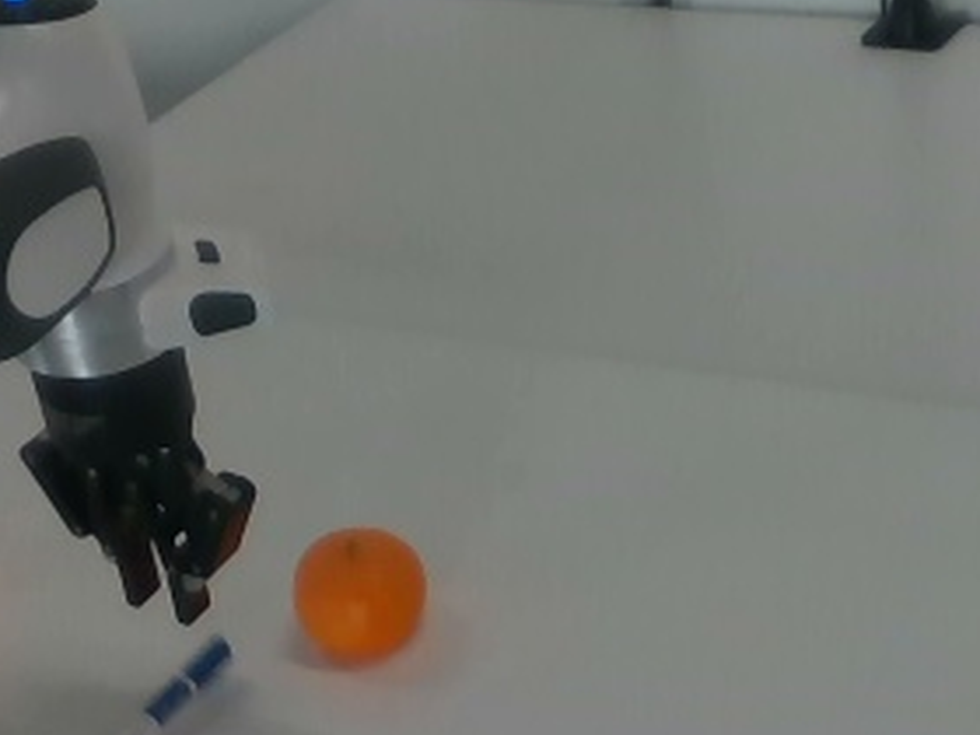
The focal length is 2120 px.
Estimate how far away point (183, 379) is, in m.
1.069
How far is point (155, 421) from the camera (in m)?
1.053
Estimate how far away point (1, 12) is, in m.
0.921
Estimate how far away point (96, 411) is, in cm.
103.7
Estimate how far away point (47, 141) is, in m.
0.921
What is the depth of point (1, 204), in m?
0.888
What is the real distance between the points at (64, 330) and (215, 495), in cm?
12.3
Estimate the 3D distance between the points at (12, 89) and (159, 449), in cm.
22.1
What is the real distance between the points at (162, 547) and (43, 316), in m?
0.225
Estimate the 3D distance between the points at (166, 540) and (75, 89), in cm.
26.5
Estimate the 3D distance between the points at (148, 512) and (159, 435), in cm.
5.3
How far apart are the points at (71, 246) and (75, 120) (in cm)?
5.9
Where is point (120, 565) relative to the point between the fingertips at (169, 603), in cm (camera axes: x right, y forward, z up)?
-2.2, -1.9, 2.2
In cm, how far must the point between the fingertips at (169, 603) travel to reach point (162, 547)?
5.9
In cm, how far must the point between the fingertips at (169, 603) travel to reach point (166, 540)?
7.0
